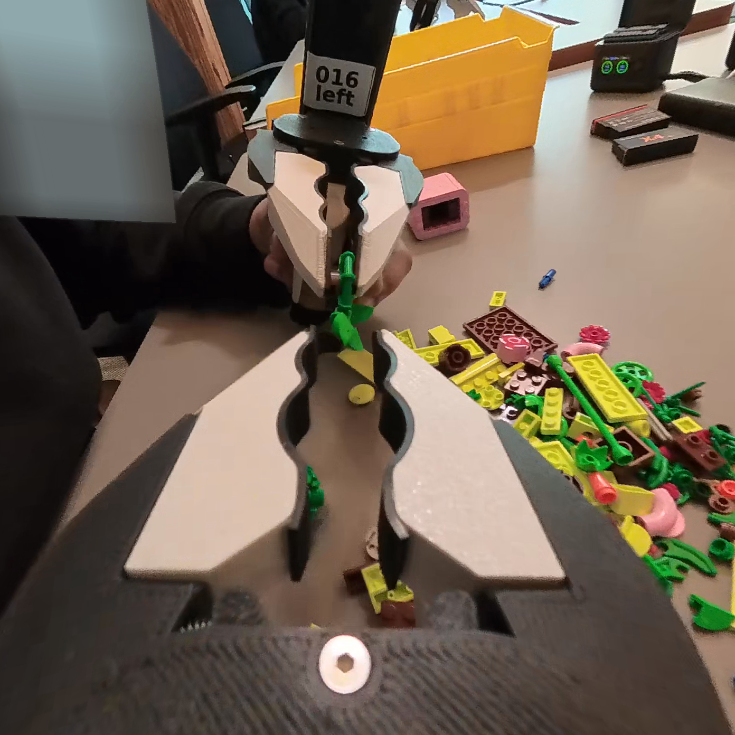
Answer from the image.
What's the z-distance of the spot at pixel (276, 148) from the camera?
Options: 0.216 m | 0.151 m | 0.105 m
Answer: 0.216 m
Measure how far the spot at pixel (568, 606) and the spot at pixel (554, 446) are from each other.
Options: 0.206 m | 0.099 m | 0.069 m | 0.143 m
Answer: 0.143 m
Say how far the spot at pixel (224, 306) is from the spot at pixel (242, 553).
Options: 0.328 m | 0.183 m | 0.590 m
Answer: 0.328 m
